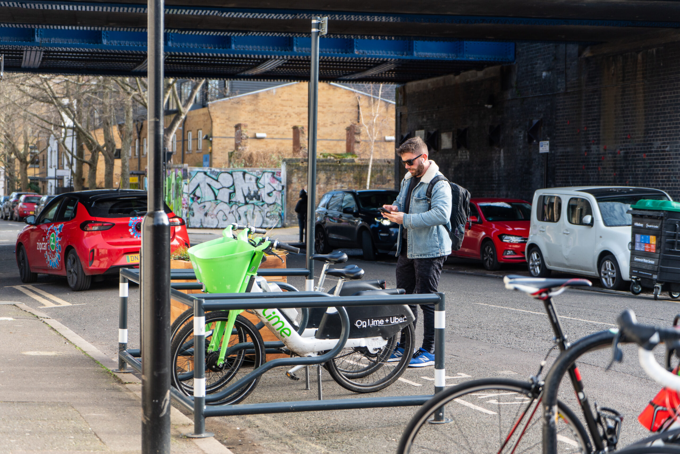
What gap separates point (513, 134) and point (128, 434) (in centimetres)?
1805

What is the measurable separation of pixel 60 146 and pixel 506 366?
71896 mm

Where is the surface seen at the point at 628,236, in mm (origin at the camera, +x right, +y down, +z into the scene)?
(4716, 163, 12781)

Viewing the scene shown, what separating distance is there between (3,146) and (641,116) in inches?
2730

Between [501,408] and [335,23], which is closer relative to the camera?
[501,408]

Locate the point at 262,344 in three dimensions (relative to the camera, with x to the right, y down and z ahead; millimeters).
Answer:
(-533, 810, 5398)

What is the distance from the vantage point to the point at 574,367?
3.03 meters

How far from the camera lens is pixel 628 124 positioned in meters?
17.3

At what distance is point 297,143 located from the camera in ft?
145

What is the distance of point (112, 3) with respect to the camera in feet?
47.6

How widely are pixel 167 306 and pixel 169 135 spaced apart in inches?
1254

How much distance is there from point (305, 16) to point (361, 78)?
28.8 feet

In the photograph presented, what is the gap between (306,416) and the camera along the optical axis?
5523 mm

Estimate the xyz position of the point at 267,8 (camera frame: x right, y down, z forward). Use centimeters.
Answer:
(-140, -423, 1511)

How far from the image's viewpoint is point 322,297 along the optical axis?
4719 mm

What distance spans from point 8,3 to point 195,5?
10.9ft

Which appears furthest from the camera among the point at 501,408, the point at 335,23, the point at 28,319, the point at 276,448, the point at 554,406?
the point at 335,23

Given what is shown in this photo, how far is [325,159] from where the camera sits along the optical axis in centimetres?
3688

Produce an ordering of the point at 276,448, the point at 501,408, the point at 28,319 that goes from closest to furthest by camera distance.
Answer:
the point at 501,408 → the point at 276,448 → the point at 28,319

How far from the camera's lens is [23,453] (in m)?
4.20

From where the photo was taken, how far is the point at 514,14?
1567 centimetres

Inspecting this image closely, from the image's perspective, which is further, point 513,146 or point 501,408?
point 513,146

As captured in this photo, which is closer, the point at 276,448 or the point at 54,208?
the point at 276,448
